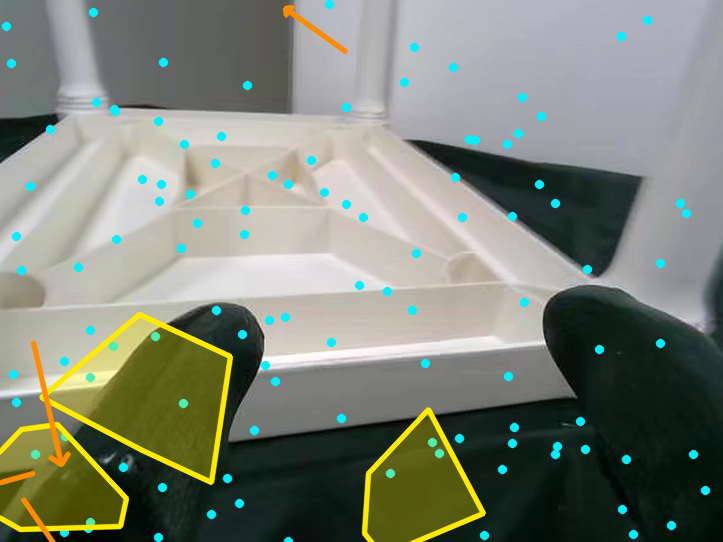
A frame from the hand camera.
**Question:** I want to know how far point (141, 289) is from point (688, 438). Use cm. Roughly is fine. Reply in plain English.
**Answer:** I'd say 25cm.

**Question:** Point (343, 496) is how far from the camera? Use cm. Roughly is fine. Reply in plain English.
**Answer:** I'd say 17cm.

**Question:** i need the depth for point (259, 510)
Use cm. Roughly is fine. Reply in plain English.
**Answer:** Maybe 17cm.

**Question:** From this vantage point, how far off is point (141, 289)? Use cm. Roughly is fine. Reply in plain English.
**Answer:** 25cm.

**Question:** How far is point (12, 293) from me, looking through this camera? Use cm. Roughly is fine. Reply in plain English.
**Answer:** The depth is 20cm.

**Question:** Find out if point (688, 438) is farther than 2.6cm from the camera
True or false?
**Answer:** true

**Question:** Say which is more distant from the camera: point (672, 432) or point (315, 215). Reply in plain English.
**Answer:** Point (315, 215) is farther.

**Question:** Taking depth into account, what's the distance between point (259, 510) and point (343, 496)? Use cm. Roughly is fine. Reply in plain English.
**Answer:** Approximately 3cm.

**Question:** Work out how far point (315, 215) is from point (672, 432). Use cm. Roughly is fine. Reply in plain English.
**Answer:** 25cm or so.

